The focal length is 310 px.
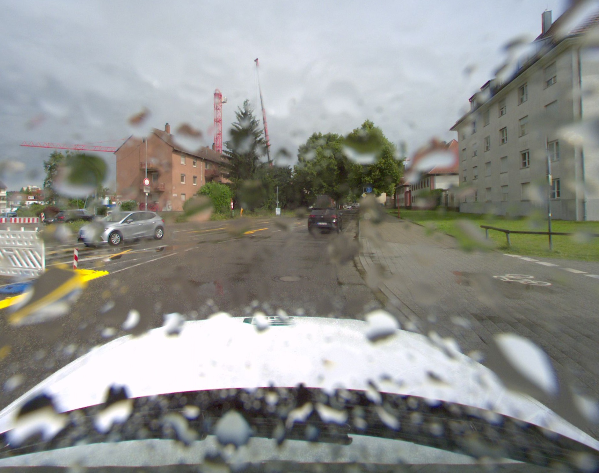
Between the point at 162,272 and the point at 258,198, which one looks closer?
the point at 162,272

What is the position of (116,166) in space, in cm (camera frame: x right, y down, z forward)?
(-2628, -978, 4058)

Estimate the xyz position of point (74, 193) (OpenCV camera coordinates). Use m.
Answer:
(-43.78, -8.03, 54.52)

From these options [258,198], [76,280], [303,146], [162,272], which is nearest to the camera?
[76,280]

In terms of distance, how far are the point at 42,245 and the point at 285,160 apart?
2666 inches

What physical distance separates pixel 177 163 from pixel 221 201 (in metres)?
7.99

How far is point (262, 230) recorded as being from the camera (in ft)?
67.6

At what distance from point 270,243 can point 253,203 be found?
36052 millimetres

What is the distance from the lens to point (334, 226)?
16877 millimetres

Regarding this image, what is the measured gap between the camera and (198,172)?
1811 inches

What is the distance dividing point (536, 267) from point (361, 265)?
154 inches

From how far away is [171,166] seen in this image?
39155mm

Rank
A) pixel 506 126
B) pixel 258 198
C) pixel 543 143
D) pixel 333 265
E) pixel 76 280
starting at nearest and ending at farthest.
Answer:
pixel 76 280 < pixel 333 265 < pixel 543 143 < pixel 506 126 < pixel 258 198

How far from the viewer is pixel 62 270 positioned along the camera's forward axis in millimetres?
6749

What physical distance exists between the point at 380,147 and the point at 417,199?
4779 centimetres

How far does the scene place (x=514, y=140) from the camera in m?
29.1

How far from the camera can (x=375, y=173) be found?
33.9 meters

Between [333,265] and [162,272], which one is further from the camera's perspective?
[333,265]

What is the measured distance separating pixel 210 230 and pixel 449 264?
15.1 meters

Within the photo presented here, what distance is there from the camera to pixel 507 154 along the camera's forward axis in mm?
30472

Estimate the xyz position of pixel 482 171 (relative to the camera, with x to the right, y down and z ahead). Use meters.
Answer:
(20.13, -7.42, 36.78)

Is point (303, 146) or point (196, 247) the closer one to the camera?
point (196, 247)

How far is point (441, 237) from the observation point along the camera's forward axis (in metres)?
15.2
